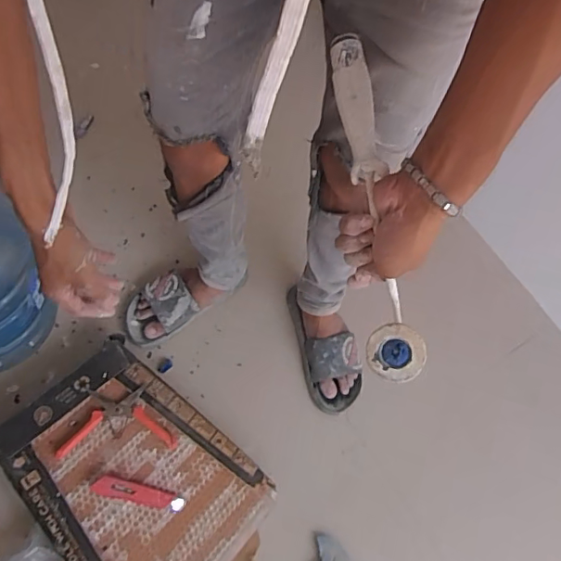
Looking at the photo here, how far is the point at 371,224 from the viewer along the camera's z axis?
1.550ft

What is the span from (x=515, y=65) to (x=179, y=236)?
34.22 inches

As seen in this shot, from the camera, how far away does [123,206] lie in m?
1.14

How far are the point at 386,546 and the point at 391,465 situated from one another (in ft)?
0.48

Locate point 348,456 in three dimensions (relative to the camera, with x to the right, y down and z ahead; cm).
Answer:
(13.2, 34.6, 102.6)

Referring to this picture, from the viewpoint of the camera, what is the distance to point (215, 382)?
3.338 feet

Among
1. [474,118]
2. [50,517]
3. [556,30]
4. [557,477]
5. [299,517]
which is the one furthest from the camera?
[557,477]

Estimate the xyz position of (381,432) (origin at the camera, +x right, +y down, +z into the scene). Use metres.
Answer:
(0.202, 0.304, 1.047)

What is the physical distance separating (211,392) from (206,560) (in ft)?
0.96

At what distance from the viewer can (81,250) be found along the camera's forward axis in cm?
51.6

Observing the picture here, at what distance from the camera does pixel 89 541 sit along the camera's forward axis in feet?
2.58

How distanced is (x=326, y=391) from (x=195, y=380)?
0.26 metres

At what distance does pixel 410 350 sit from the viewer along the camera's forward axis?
320 mm

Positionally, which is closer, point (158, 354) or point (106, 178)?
point (158, 354)

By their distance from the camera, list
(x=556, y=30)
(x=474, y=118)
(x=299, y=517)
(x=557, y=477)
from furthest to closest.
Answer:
(x=557, y=477) > (x=299, y=517) > (x=474, y=118) > (x=556, y=30)

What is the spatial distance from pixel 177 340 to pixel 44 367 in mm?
250

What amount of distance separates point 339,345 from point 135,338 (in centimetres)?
40.3

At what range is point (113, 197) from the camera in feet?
3.72

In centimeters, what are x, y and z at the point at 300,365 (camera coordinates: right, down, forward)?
(4.2, 17.8, 108.5)

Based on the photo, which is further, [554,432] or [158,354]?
[554,432]

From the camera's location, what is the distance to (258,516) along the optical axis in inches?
34.25

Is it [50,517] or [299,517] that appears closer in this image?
[50,517]

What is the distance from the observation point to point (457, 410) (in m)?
1.15
